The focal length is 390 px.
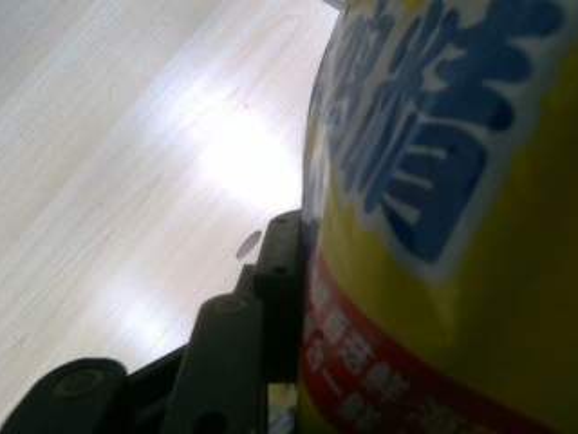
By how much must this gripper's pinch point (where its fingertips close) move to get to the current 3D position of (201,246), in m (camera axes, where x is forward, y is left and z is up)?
(0.231, 0.091, -0.019)

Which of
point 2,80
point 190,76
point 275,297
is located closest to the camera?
point 275,297

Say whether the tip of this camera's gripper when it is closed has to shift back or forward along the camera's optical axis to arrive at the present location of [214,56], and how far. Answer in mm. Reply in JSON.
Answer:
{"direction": "forward", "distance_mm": 138}

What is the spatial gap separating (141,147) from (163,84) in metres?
0.040

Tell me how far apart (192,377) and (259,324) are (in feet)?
0.056

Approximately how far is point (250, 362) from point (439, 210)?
41 mm

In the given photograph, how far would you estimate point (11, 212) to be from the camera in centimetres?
21.3

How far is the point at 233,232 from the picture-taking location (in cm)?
36.3

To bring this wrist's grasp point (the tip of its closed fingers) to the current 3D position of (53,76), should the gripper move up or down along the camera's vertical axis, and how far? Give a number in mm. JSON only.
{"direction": "up", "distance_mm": 70}

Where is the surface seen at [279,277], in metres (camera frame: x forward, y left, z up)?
(0.092, 0.002, -0.014)

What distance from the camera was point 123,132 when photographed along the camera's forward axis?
0.757ft

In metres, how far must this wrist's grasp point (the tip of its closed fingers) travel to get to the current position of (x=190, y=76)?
0.177

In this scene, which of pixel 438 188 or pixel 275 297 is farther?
pixel 275 297

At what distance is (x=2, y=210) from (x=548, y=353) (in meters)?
0.243

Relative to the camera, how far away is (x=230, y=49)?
0.255 metres

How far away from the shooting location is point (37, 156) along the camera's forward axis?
204 mm

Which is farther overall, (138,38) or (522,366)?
(138,38)

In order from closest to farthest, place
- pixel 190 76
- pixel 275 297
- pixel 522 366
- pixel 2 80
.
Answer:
pixel 522 366 < pixel 275 297 < pixel 2 80 < pixel 190 76

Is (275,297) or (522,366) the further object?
(275,297)

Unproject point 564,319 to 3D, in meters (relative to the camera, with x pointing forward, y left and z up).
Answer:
(0.045, -0.033, -0.012)

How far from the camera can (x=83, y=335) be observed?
297 millimetres

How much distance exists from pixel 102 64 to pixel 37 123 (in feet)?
0.137

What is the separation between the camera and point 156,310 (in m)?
0.346

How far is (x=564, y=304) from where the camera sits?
44 mm

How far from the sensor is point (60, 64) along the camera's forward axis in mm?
184

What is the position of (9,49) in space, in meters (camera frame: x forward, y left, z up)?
(0.164, 0.111, 0.067)
